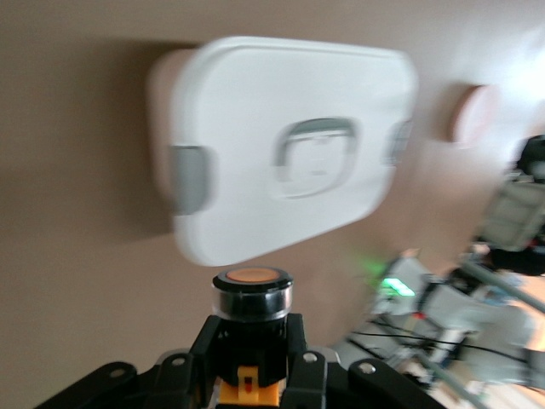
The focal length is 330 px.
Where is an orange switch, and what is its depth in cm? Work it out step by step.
Location: (251, 294)
Endpoints: (215, 294), (291, 294)
Apparent size = 291 - 215 = 76 px
Actual size ≈ 3.3 cm
Depth = focal length · actual size / apparent size = 330 · 3.3 / 76 = 14.3 cm
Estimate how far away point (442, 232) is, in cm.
123.2
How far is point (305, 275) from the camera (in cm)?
77.4
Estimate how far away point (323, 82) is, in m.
0.338
